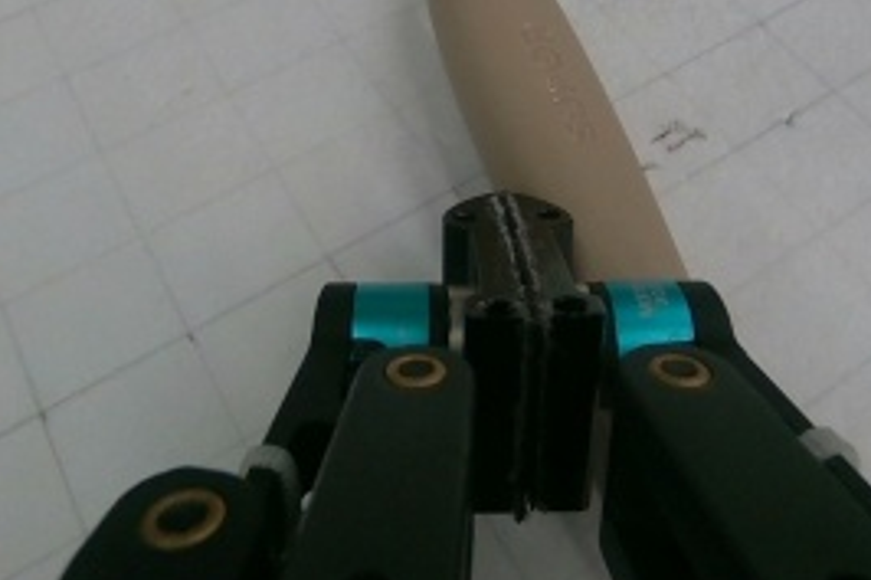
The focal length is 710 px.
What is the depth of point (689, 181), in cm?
12.2
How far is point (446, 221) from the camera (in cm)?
8.9
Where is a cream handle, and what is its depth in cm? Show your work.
Position in the image: (551, 142)
Endpoints: (476, 139), (597, 81)
Span in the image = √((597 − 476)² + (139 − 81)²) = 134 px
Real span ≈ 2.0 cm
Depth = focal length × real span / span in the image = 710 × 2.0 / 134 = 10.6 cm
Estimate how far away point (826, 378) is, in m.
0.107
